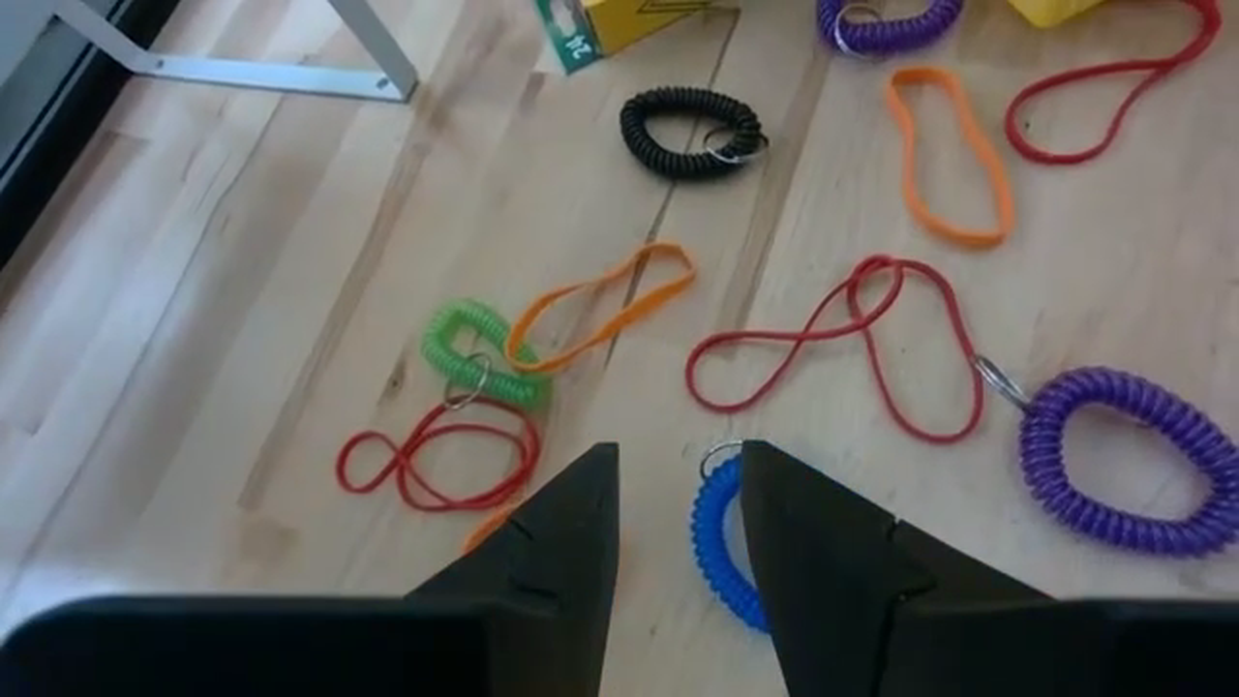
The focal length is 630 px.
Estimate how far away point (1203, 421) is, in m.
0.165
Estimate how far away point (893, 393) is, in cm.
19.8
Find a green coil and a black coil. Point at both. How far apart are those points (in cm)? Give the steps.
Green coil: pixel (523, 390), depth ≈ 22.9 cm
Black coil: pixel (668, 99), depth ≈ 25.4 cm
Gap in the image plane ≈ 12.9 cm
Depth gap = 25.4 - 22.9 = 2.5 cm
Total distance = √(gap in the image plane² + depth gap²) = √(12.9² + 2.5²) = 13.1 cm
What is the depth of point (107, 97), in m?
0.371
